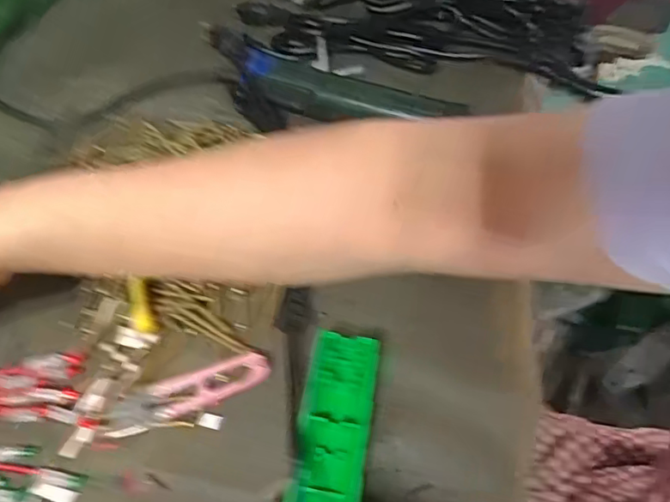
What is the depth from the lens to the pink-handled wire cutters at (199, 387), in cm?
33.7
